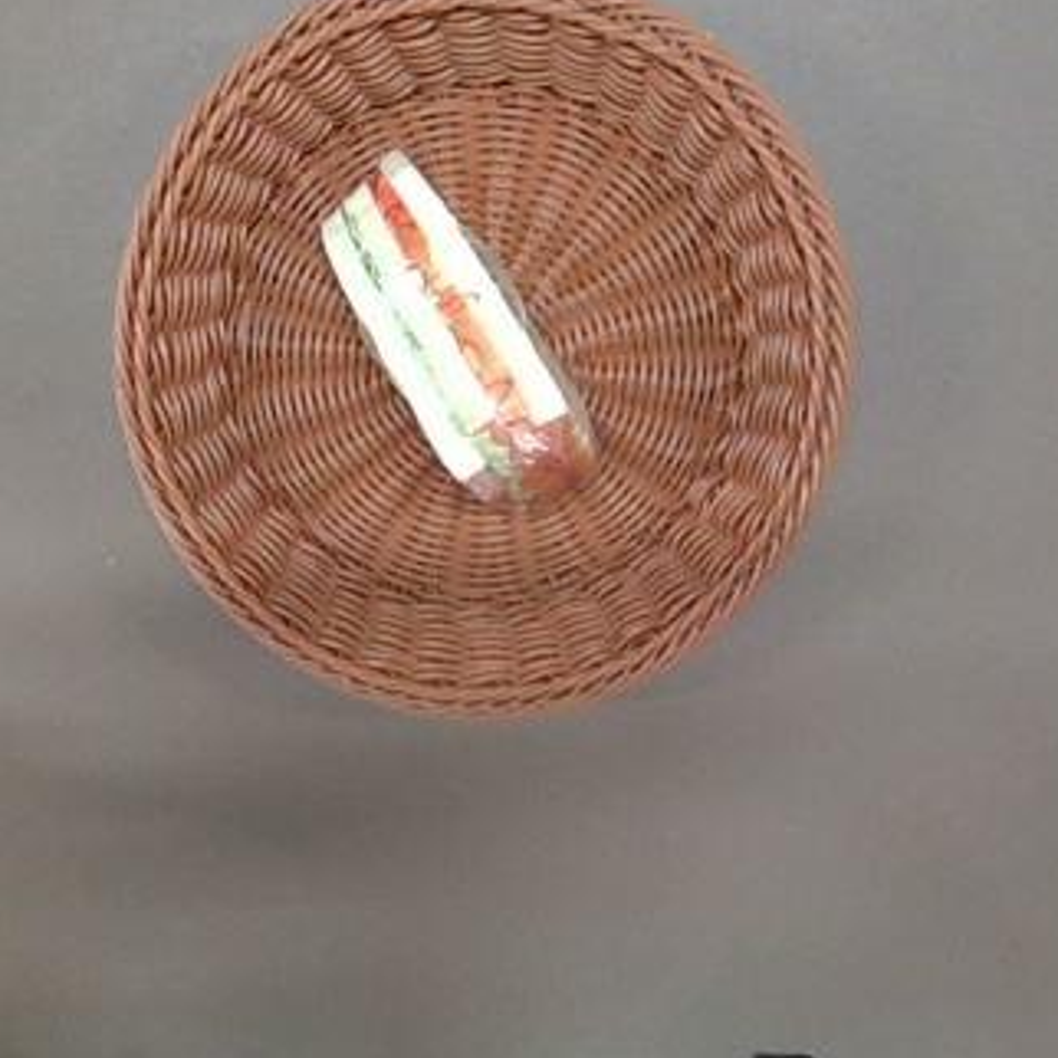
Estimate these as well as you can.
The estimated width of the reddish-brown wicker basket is 29.2 cm.
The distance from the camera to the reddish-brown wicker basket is 52.5 cm.
